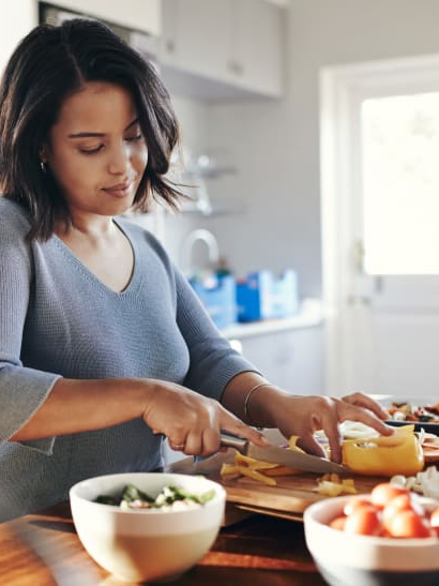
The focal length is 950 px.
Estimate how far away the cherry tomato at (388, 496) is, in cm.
90.6
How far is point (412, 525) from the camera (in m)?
0.854
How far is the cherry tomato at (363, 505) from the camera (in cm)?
91.5
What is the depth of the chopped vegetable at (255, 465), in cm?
125.4
